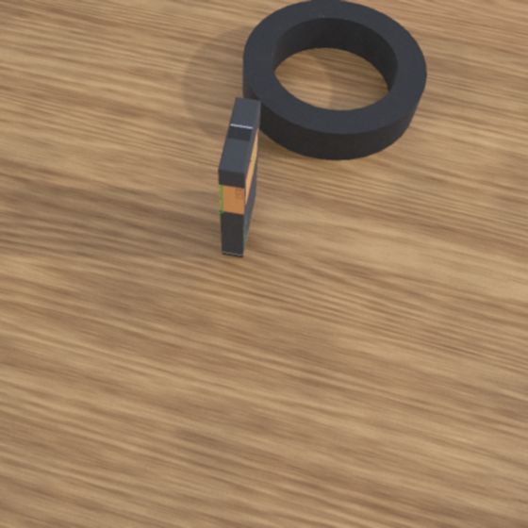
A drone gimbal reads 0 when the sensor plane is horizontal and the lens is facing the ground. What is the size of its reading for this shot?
28 deg.
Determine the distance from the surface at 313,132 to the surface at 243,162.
9.2 centimeters.
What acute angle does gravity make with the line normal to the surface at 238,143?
0 deg.
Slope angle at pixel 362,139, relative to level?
90 deg.
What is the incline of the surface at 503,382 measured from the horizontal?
0 deg.
